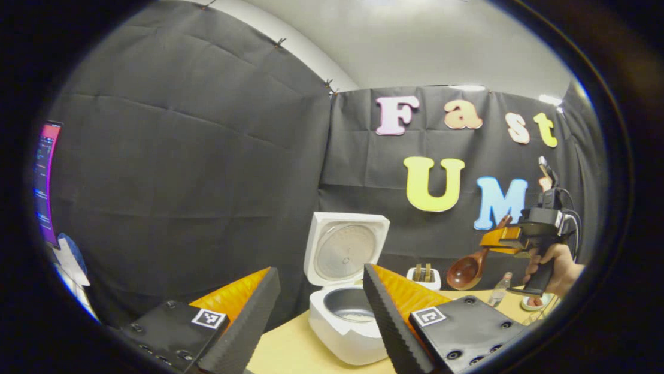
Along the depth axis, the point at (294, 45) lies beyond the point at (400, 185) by 85.9 centimeters.
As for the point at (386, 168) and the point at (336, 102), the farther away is the point at (336, 102).
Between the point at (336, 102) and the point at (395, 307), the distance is 165.0 centimeters.
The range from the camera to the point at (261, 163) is 88.3 centimeters.
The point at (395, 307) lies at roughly 8.2 centimeters from the camera.
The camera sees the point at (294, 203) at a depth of 109.4 centimeters.
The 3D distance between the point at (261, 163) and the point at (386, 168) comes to 71.6 centimeters.
